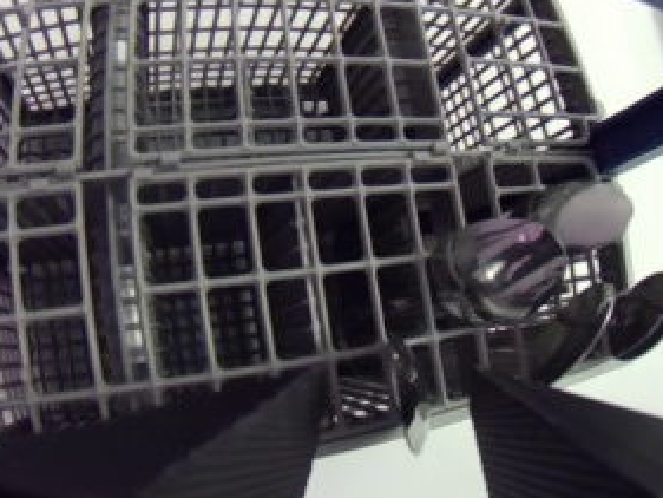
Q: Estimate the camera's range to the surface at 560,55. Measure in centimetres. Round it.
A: 18
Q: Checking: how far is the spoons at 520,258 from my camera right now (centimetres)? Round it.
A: 13
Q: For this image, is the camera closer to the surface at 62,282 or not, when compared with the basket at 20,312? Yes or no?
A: No.
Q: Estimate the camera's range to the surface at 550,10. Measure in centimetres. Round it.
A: 18
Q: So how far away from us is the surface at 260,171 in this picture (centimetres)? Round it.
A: 13
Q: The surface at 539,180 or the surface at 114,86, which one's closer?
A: surface at 114,86
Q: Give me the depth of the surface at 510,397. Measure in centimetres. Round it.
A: 8
